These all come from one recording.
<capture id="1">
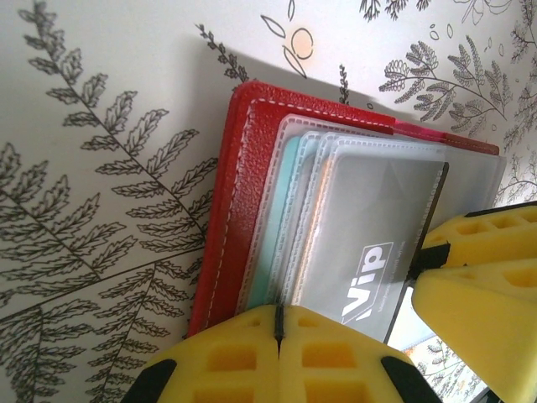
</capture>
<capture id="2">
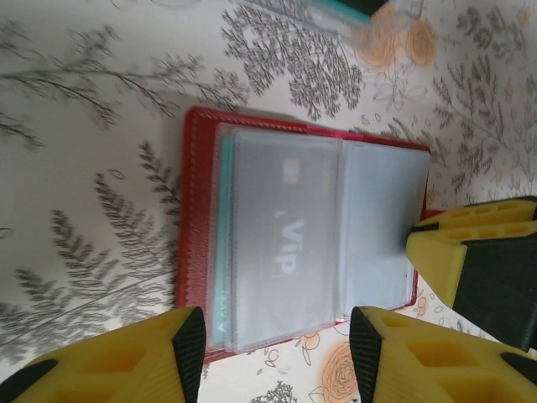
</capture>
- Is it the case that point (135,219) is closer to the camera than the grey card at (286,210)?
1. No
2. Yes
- 2
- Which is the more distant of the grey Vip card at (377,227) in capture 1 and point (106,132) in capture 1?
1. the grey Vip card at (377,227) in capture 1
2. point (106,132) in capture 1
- 1
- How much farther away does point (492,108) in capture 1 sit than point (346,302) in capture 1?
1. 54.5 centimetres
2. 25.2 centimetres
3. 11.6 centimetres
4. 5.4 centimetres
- 4
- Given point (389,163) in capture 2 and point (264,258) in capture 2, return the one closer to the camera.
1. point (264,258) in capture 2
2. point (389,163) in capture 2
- 1
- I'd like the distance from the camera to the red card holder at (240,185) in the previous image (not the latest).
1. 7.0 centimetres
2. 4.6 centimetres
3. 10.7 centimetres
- 1
